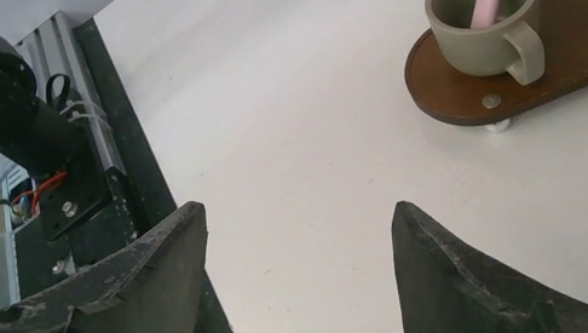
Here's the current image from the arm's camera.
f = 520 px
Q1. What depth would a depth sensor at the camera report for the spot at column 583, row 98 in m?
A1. About 0.328 metres

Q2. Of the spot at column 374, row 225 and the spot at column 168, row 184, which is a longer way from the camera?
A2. The spot at column 168, row 184

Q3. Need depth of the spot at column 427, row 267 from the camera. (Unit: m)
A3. About 0.109 metres

